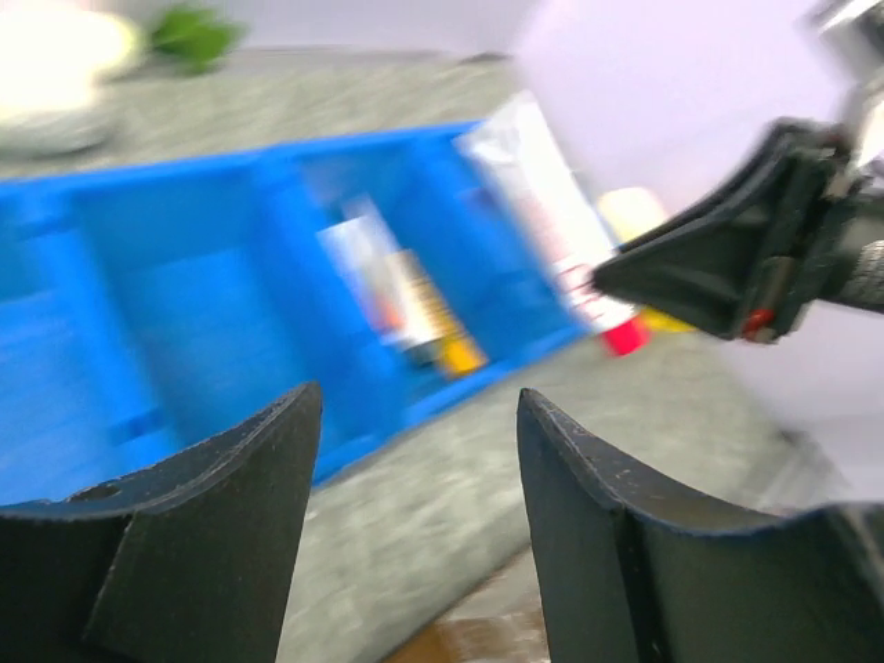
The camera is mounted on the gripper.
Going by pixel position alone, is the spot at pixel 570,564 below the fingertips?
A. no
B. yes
B. yes
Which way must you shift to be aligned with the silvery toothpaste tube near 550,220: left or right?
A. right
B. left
A. right
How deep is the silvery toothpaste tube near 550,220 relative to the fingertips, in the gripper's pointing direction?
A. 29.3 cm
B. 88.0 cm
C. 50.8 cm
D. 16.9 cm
D. 16.9 cm
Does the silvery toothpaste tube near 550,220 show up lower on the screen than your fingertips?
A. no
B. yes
A. no
